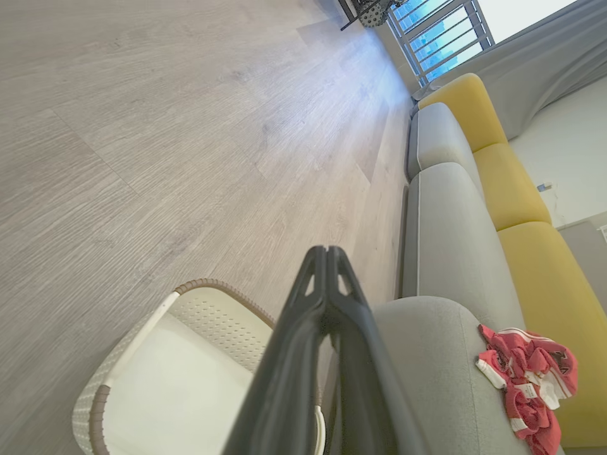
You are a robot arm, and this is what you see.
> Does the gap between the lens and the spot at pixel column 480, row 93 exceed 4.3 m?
no
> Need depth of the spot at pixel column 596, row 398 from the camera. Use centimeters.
97.4
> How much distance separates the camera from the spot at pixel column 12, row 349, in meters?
0.378
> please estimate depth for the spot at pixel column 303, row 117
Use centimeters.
115.3
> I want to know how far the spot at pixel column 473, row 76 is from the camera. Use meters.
2.530
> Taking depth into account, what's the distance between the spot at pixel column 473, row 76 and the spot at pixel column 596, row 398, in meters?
2.542
